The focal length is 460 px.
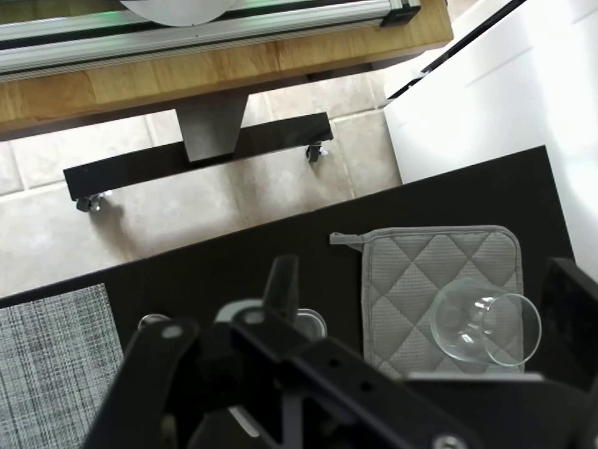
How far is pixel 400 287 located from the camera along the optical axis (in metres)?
0.519

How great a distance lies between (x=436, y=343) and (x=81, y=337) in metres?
0.376

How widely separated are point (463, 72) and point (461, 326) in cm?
60.4

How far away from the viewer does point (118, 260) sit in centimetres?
117.5

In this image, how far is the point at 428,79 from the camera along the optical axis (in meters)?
1.050

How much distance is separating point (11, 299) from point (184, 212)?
76.1 cm

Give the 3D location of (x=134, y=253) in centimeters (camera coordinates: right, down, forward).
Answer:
(-41.0, 7.3, 118.2)

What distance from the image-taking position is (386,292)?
51.6 cm

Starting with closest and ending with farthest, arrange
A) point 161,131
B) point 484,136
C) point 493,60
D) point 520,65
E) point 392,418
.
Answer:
point 392,418, point 520,65, point 493,60, point 484,136, point 161,131

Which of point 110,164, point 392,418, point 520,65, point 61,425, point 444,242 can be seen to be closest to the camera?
point 392,418

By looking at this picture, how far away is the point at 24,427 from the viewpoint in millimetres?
451

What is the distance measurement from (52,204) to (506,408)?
1243 millimetres

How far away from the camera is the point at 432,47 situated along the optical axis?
1.865 ft

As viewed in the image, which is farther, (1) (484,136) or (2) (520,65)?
(1) (484,136)

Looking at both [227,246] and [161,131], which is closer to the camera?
[227,246]

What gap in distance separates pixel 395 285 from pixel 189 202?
0.806m

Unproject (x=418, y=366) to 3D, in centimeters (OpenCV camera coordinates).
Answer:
(13.8, 16.4, 52.0)

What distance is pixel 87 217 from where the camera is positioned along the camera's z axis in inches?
45.84

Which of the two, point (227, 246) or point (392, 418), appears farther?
point (227, 246)

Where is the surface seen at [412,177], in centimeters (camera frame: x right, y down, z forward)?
(31.2, -12.9, 123.3)

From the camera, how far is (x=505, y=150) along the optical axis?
2.762ft

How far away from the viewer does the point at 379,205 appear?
1.721ft

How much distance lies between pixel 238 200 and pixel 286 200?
0.423 feet
